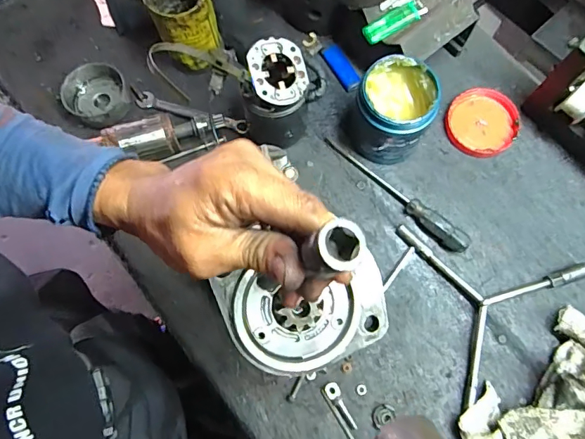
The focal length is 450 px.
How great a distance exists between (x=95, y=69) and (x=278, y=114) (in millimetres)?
282

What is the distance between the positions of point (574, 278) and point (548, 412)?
16.1cm

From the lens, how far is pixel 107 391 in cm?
39.5

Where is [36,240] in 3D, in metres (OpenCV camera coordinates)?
(-0.762, 0.062, 1.364)

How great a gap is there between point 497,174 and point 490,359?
23.0 cm

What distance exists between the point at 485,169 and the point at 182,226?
463 millimetres

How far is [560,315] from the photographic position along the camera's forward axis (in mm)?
507

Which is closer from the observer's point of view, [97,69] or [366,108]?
[366,108]

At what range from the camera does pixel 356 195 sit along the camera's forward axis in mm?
571

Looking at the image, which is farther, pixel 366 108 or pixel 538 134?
pixel 538 134

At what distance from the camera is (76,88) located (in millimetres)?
604

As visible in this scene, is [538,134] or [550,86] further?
[538,134]

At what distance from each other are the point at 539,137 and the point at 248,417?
0.50 m

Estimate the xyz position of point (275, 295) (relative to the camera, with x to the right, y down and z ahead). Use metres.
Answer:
(-0.012, 0.055, 0.326)

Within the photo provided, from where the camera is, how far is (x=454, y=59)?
62.2 cm

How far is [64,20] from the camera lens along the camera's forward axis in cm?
65.4

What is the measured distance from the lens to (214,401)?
924 millimetres

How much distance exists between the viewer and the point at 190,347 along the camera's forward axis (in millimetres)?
521

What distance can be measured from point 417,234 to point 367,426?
0.743ft

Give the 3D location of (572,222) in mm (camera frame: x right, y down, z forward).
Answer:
(350, 4, 560)

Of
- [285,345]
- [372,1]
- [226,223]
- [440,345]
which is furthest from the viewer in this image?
[440,345]

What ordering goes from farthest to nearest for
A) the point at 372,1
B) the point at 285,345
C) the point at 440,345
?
the point at 440,345 → the point at 372,1 → the point at 285,345

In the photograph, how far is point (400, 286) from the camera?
0.54 metres
